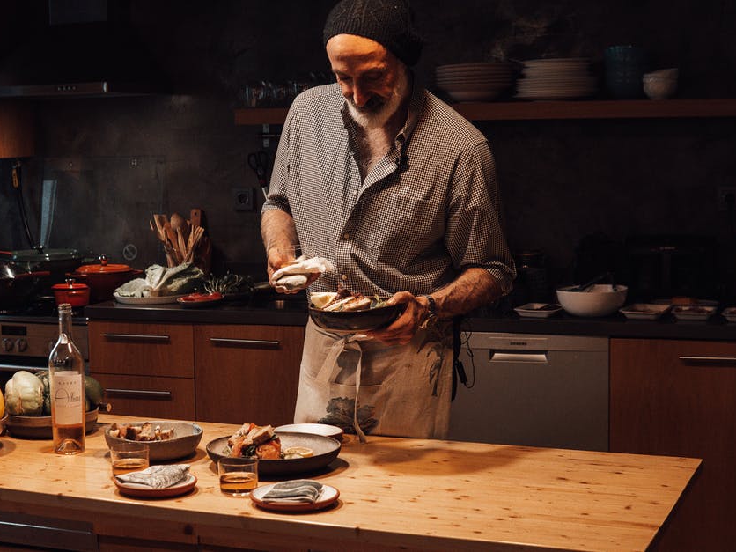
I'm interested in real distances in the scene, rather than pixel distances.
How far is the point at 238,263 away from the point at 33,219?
109 cm

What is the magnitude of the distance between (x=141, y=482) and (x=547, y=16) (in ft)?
9.62

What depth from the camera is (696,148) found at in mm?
4150

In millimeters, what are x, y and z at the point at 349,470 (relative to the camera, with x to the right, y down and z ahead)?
(-38, 384, 2086)

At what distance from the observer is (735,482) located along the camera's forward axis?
141 inches

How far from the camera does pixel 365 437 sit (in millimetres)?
2350

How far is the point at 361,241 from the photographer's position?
2.52 m

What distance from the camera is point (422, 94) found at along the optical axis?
2.55m

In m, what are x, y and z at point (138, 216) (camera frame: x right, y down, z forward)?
(-1.06, -0.28, 4.84)

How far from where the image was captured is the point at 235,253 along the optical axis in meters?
4.72

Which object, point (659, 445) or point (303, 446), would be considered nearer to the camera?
point (303, 446)

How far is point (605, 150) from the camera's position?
13.9ft

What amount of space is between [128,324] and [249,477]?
231 cm

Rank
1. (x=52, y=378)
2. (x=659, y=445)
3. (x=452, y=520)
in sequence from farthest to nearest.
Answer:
(x=659, y=445) > (x=52, y=378) > (x=452, y=520)

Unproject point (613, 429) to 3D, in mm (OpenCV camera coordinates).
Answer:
(839, 525, 3668)

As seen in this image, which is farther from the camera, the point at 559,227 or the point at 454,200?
the point at 559,227

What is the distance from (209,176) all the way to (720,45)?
2187 mm

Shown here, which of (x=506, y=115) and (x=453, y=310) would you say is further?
(x=506, y=115)

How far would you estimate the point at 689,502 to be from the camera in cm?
360

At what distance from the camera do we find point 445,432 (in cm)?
264

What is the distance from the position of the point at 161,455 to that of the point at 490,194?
3.22 feet

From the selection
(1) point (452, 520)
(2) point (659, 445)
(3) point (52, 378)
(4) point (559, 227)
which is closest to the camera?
(1) point (452, 520)

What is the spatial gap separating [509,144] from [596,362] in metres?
1.09
